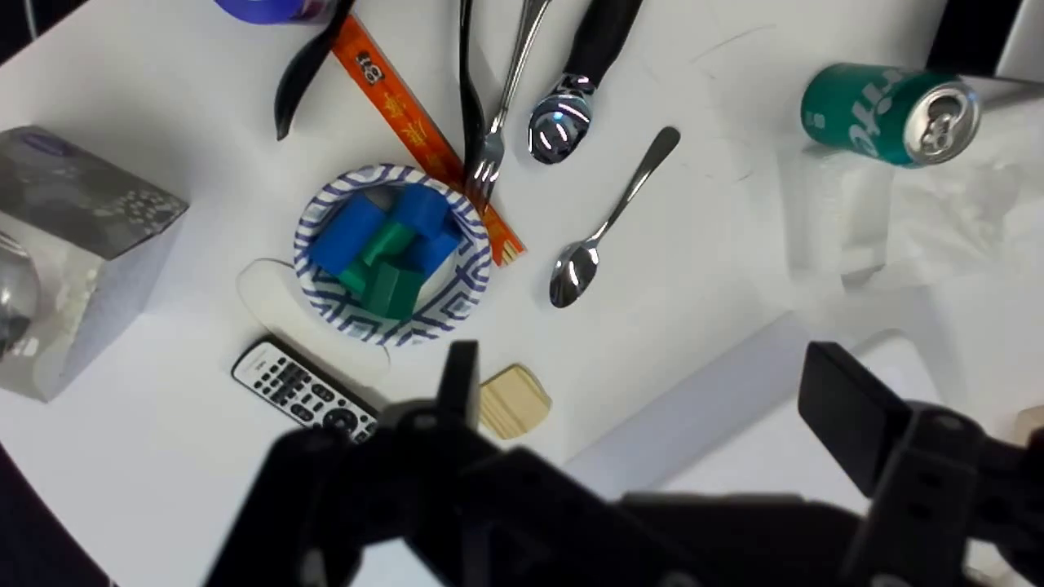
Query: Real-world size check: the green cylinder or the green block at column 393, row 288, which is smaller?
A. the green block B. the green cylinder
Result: A
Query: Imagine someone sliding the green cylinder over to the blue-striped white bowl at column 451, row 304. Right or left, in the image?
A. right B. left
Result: B
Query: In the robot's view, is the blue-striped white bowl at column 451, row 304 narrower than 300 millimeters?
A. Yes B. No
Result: A
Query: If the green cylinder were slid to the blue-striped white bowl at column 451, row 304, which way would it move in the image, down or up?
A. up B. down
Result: B
